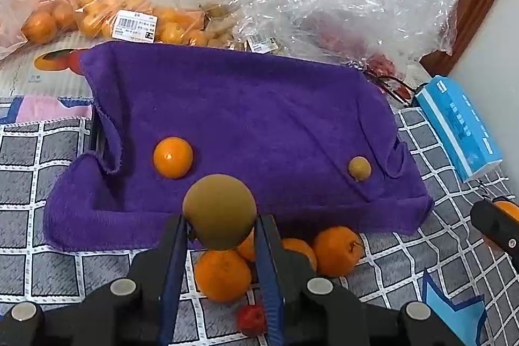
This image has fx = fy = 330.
If someone who confuses left with right were asked to point at the object on the left here, which would they point at, the small red fruit at (252,318) or the blue tissue pack?
Answer:
the blue tissue pack
Does nudging the brown-green round fruit at (220,211) on its left side, as the camera sees it, move it farther or closer, relative to the blue tissue pack?
Answer:
closer
Does the blue tissue pack fail to be nearer the camera than the brown-green round fruit at (220,211)?
Answer:
yes
A robot reported the brown-green round fruit at (220,211) as the less distant object compared with the blue tissue pack. Was that report accurate?
Answer:
yes
